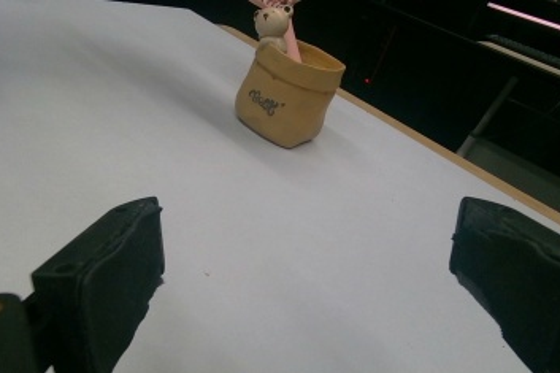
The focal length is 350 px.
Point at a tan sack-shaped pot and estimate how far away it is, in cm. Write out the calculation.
Pixel: (287, 91)
Edges: (247, 74), (326, 108)
Size in the image = √((326 - 247)² + (108 - 74)²) = 86 px
Real size ≈ 7.5 cm
Distance from the camera = focal length · real size / size in the image = 350 · 7.5 / 86 = 30.5 cm
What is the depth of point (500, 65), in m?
0.930
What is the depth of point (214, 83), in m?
0.389
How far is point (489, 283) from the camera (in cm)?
8.1
